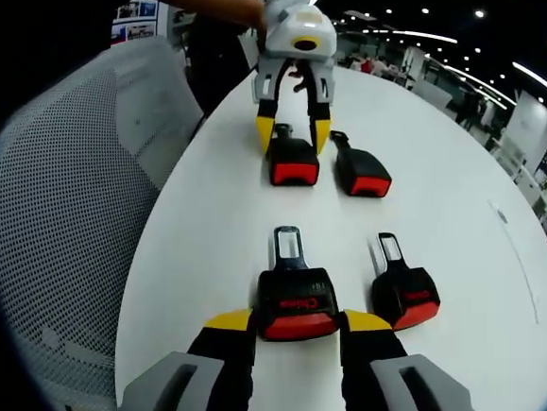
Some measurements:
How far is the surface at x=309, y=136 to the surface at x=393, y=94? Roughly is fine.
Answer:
34 inches
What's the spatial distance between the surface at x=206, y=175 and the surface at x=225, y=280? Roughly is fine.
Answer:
5 inches
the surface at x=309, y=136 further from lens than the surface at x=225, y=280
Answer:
yep
